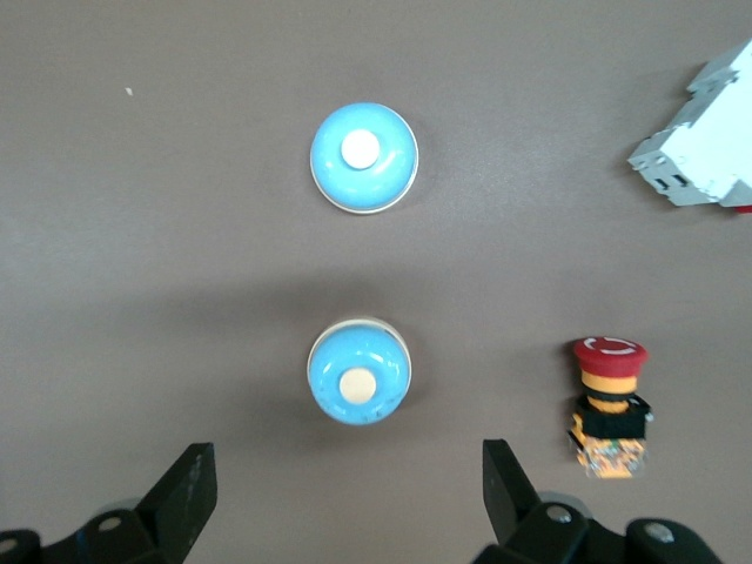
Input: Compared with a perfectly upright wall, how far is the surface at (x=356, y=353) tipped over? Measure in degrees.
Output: roughly 68 deg
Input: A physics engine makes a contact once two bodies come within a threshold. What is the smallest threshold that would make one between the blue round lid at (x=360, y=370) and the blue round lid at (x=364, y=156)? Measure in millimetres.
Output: roughly 63 millimetres
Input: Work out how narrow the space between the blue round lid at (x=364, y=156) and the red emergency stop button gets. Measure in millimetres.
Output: roughly 134 millimetres
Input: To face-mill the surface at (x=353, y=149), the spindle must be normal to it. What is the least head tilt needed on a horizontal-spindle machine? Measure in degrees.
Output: roughly 88 deg
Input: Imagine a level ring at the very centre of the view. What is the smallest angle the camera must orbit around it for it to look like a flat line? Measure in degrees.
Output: roughly 84 deg
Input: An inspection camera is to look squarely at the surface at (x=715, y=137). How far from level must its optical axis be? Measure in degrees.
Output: roughly 89 deg
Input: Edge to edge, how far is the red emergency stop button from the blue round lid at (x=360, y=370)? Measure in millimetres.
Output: roughly 97 millimetres
